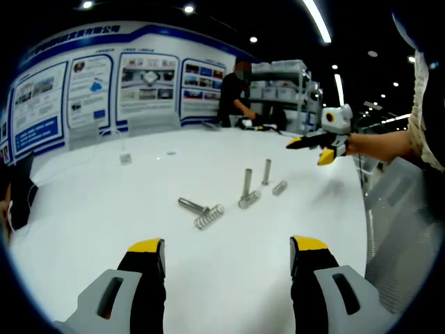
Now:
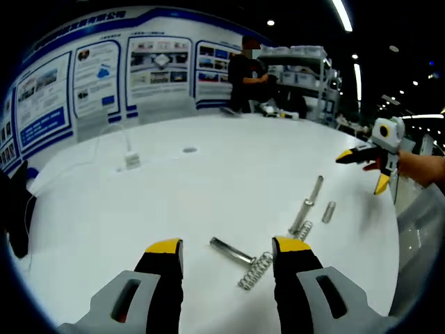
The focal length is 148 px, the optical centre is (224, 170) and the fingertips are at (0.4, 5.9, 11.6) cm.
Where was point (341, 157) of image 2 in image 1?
[290, 143]
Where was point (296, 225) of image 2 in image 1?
[245, 192]
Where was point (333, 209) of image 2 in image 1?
[285, 185]
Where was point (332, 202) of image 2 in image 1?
[284, 181]
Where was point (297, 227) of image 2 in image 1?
[246, 193]
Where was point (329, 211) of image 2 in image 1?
[280, 186]
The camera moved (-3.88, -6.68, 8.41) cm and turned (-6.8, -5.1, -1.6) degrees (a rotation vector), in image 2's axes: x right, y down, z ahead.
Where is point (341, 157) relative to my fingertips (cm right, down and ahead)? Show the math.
In image 1: (290, 143)
Lens distortion: too large to triangulate
Estimated depth ≈ 22.2 cm
Right of the camera ≈ 22.7 cm
Down from the camera ≈ -2.5 cm
Offset = (right, down, depth) − fingertips = (22.7, -2.5, 22.2) − (0.4, 5.9, 11.6) = (22.3, -8.4, 10.6) cm
Would the fingertips close on that exact spot? no
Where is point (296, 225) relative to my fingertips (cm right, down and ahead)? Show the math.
In image 1: (245, 192)
Lens distortion: too large to triangulate
Estimated depth ≈ 17.3 cm
Right of the camera ≈ 9.7 cm
Down from the camera ≈ 7.5 cm
Offset = (right, down, depth) − fingertips = (9.7, 7.5, 17.3) − (0.4, 5.9, 11.6) = (9.3, 1.6, 5.7) cm
Would the fingertips close on that exact spot? no
